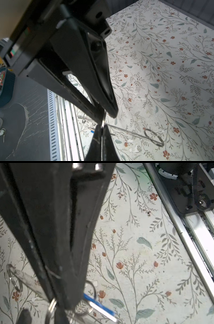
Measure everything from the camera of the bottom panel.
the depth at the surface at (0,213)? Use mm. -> Approx. 76 millimeters
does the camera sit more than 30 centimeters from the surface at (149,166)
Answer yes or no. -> Yes
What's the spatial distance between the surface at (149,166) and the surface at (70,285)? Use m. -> Approx. 0.41 meters
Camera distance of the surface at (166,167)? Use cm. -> Approx. 41 centimeters
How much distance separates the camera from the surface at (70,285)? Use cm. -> Approx. 9 centimeters
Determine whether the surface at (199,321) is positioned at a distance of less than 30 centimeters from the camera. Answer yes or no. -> No
